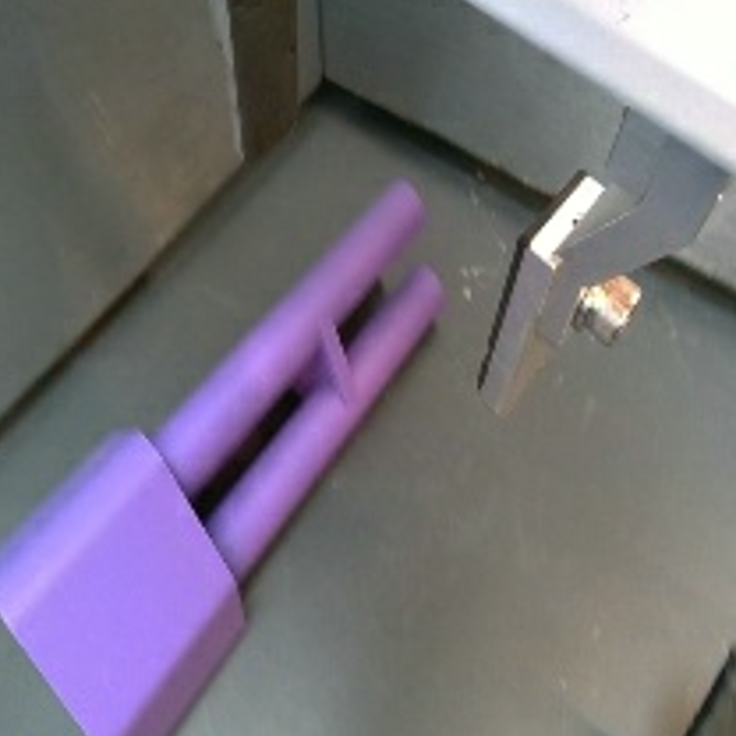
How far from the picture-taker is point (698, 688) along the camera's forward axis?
0.159 metres

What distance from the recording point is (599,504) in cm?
18.3

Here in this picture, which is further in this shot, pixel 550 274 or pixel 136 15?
pixel 136 15

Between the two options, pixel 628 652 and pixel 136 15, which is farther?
pixel 136 15

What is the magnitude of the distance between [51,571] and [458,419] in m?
0.130

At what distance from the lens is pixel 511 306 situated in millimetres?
118

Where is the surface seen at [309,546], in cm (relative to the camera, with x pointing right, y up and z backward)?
(-1.8, -4.2, -17.3)

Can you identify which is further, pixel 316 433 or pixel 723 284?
pixel 723 284

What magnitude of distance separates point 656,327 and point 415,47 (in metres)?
0.138

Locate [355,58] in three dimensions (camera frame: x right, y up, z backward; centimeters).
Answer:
(-0.6, 11.3, -26.7)

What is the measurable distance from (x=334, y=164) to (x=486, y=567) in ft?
0.501

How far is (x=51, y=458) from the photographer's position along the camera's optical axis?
0.599 ft

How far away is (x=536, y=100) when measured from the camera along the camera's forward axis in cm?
23.6

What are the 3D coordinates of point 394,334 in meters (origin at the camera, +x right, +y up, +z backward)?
(0.009, 0.009, -0.193)

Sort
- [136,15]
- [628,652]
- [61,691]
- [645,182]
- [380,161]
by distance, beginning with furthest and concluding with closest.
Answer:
[380,161] → [136,15] → [628,652] → [61,691] → [645,182]

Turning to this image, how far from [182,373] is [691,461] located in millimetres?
178

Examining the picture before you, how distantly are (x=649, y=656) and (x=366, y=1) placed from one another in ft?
0.764

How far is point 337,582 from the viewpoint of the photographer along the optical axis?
16.8cm

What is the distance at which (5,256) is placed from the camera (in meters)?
0.181

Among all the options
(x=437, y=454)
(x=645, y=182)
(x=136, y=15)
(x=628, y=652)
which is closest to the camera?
(x=645, y=182)

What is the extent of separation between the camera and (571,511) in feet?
0.597

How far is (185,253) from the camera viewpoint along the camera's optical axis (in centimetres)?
22.7

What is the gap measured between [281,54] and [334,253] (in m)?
0.052
